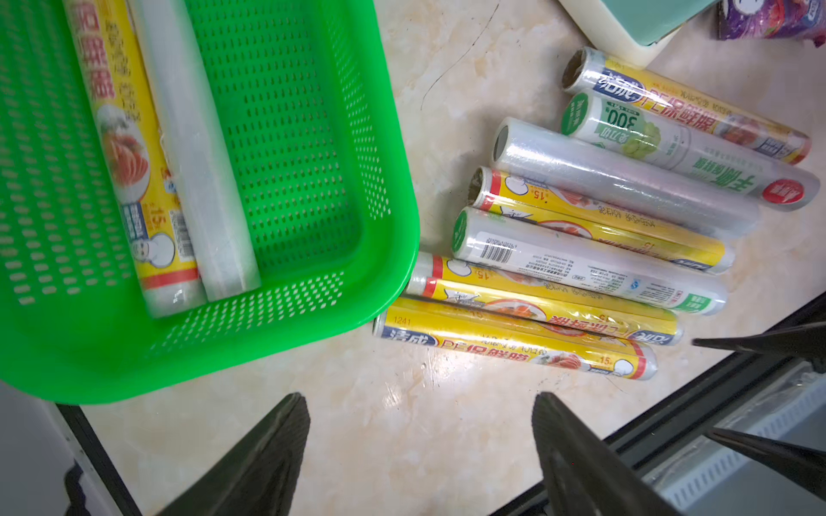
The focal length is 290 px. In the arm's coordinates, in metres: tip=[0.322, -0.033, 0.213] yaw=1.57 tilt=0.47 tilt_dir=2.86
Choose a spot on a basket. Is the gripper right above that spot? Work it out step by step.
Basket: at (402, 214)
Spot straight below the gripper: (390, 304)
Gap right in the picture ~ 0.006 m
Gap up in the picture ~ 0.071 m
Picture right, in the arm's axes = (cos(yaw), sin(yaw)) = (cos(1.57), sin(1.57)) = (0.001, 1.000)
Picture up, in the arm's axes = (-sin(yaw), cos(yaw)) = (-1.000, 0.001)
Move = gap right * picture right + gap up * picture up = 0.006 * (0.001, 1.000) + 0.071 * (-1.000, 0.001) = (-0.071, 0.006) m
New position = tip + move = (0.322, -0.033) + (-0.071, 0.006) = (0.251, -0.027) m
Distance to move = sqrt((-0.071)**2 + 0.006**2) = 0.071 m
Lined up (within 0.02 m)? 0.071 >= 0.02, so no
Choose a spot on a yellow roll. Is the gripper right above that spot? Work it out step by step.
Yellow roll: at (121, 147)
Spot straight below the gripper: (390, 304)
Gap right in the picture ~ -0.195 m
Gap up in the picture ~ 0.117 m
Picture right, in the arm's axes = (cos(yaw), sin(yaw)) = (cos(1.57), sin(1.57)) = (0.001, 1.000)
Picture up, in the arm's axes = (-sin(yaw), cos(yaw)) = (-1.000, 0.001)
Move = gap right * picture right + gap up * picture up = -0.195 * (0.001, 1.000) + 0.117 * (-1.000, 0.001) = (-0.117, -0.195) m
New position = tip + move = (0.322, -0.033) + (-0.117, -0.195) = (0.205, -0.228) m
Distance to move = sqrt((-0.117)**2 + (-0.195)**2) = 0.227 m
Lined up (within 0.02 m)? 0.227 >= 0.02, so no
